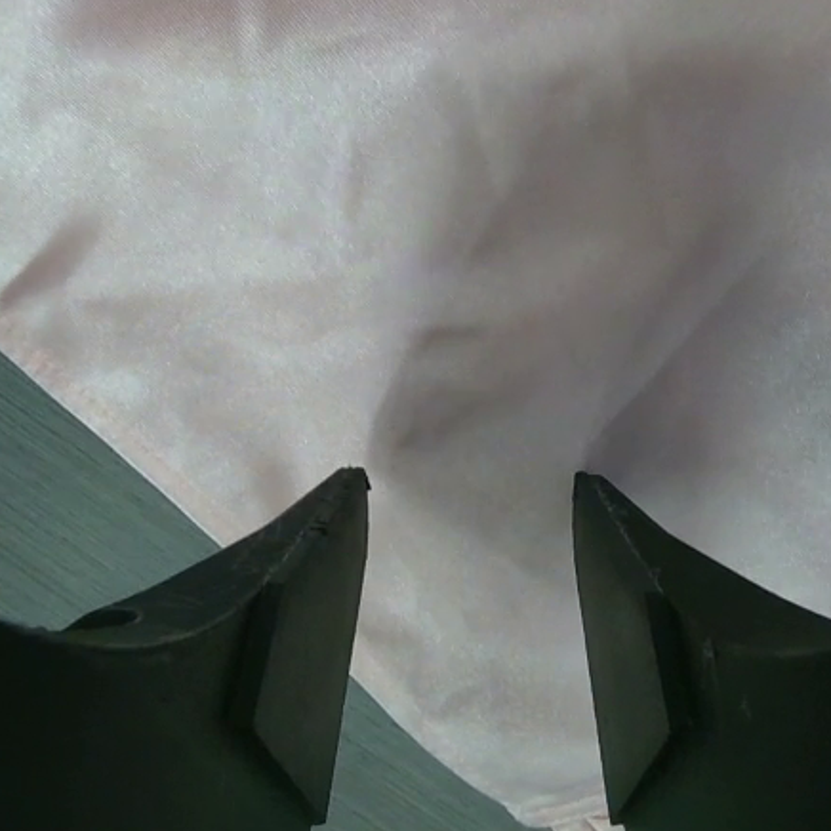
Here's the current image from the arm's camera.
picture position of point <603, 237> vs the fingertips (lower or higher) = higher
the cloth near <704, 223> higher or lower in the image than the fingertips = higher
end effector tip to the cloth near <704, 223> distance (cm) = 6.7
